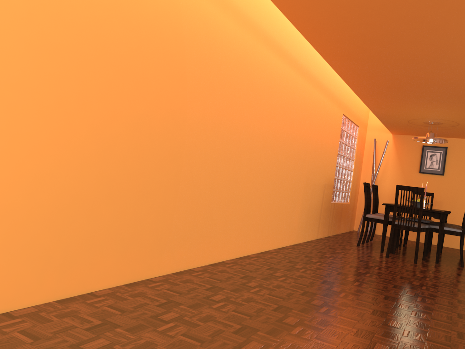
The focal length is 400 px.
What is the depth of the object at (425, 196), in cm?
478.9
